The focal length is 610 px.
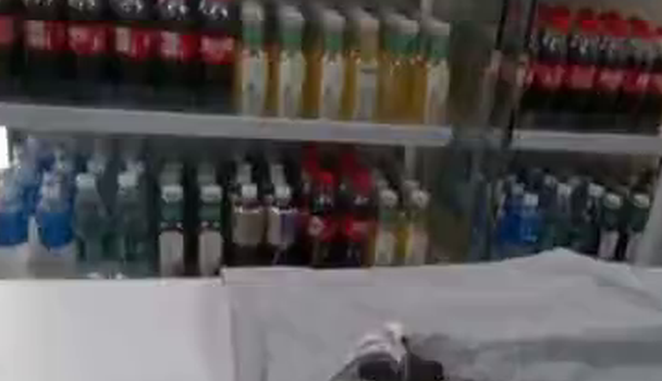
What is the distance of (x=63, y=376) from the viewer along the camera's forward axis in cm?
32.6

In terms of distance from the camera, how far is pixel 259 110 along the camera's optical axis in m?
1.168

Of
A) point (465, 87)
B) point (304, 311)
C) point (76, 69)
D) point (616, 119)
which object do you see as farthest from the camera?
point (616, 119)

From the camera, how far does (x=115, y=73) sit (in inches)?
43.69

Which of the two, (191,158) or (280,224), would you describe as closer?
(280,224)

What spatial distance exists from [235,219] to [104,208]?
0.242 meters

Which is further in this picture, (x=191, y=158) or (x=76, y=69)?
(x=191, y=158)

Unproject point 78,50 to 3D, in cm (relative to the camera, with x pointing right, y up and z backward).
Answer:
(-42.8, 23.6, -107.1)

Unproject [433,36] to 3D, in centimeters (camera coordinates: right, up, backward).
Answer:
(20.1, 30.0, -119.5)

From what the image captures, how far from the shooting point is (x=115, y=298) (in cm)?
40.3

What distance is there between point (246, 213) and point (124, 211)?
0.225 meters

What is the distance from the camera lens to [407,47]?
119.2 cm

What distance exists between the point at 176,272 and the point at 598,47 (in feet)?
3.232

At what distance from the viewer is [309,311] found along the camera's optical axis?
39.9 centimetres

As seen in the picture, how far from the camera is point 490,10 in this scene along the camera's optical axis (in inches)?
43.59

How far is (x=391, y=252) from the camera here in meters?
1.296

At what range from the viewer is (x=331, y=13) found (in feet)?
3.898

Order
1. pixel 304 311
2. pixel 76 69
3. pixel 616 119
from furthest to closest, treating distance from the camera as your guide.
pixel 616 119
pixel 76 69
pixel 304 311

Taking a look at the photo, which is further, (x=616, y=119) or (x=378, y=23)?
(x=616, y=119)

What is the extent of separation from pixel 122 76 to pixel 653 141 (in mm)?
1127

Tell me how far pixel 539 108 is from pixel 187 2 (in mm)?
741

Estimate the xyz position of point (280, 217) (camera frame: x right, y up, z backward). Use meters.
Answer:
(-0.099, -0.054, -1.215)

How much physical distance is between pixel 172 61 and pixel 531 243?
843mm
